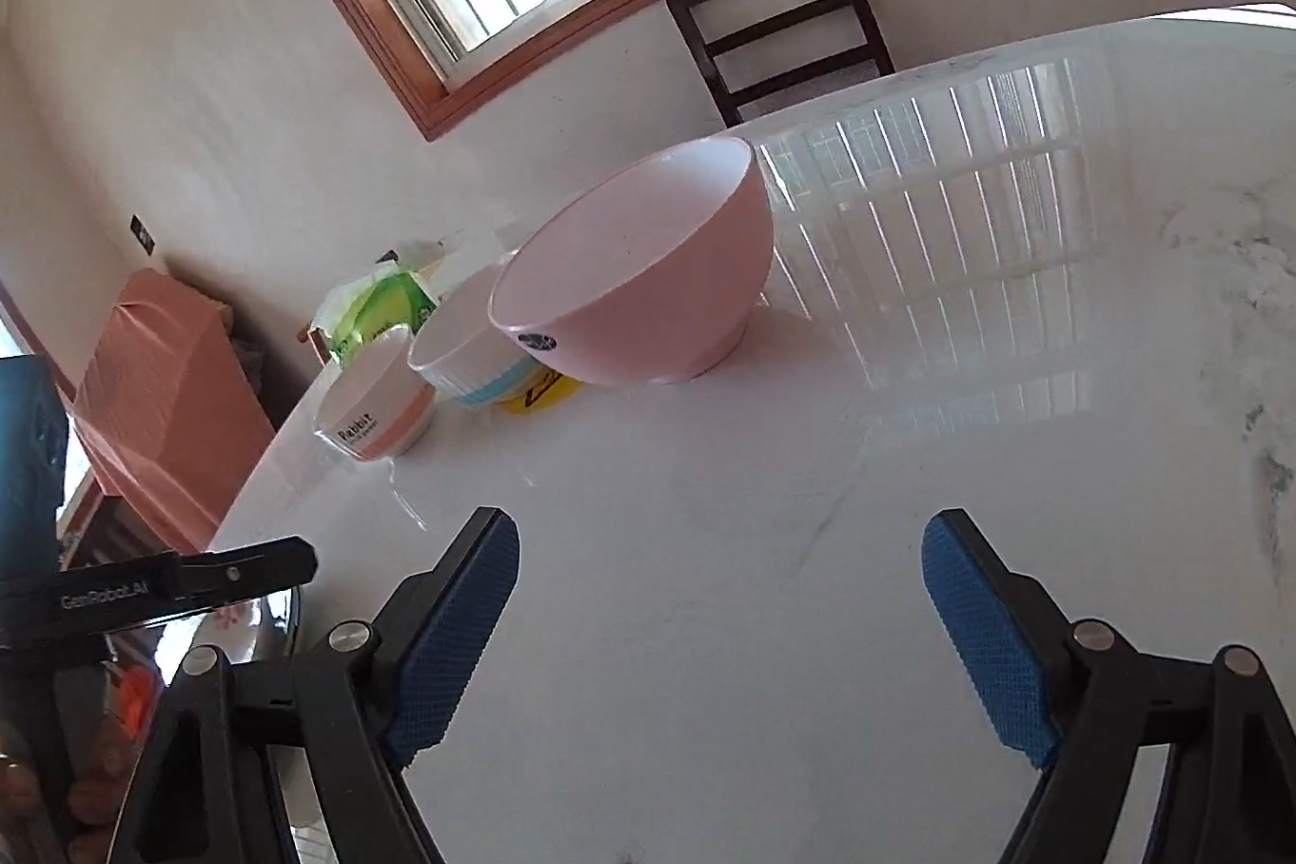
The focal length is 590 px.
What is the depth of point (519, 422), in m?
0.337
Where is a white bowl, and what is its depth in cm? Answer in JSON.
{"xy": [460, 351], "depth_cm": 30.6}
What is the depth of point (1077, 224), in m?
0.233
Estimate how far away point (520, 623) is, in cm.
21.7
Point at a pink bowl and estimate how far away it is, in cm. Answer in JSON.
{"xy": [644, 279], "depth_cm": 20.9}
